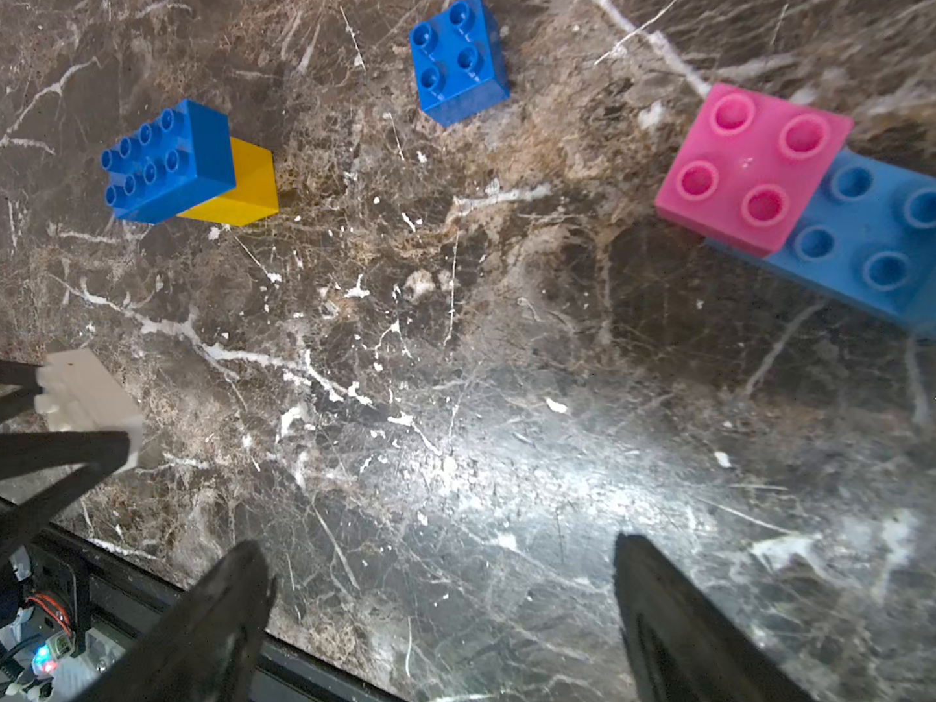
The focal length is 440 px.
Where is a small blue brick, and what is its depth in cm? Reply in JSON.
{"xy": [456, 57], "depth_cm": 16.2}
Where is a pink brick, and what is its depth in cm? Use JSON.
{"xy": [754, 165], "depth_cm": 11.0}
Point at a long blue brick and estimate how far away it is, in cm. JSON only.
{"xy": [872, 242], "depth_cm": 11.4}
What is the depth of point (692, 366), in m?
0.15
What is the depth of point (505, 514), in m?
0.18
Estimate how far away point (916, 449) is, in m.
0.13
